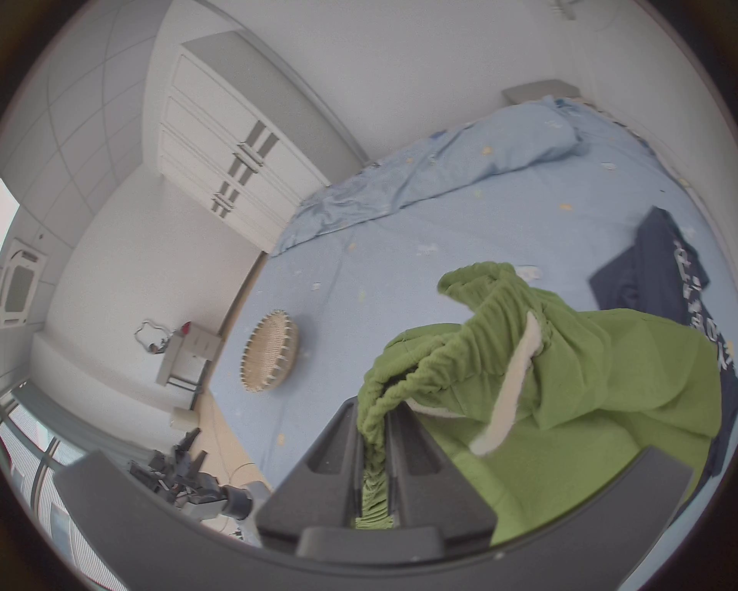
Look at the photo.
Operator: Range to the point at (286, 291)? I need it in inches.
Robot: Roughly 32.8 inches
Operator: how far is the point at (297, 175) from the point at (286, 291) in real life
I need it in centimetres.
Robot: Roughly 93.7 centimetres
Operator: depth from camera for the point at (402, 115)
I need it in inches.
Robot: Roughly 43.4 inches
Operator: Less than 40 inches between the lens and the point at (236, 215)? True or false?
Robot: False
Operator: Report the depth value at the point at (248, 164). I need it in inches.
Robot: Roughly 46.8 inches
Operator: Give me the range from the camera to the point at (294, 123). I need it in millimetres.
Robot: Roughly 1010 millimetres
